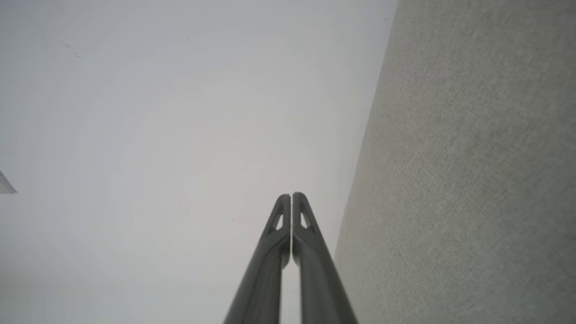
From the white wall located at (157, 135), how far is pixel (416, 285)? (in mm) About 573 mm.
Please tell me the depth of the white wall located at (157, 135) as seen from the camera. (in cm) It's roughly 52.9 cm from the lens.
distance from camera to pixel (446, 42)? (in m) I'd estimate 0.186 m.
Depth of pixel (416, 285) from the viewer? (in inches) Its depth is about 8.4 in.
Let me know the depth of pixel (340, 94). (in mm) Somewhere near 527 mm.
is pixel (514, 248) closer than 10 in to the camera Yes
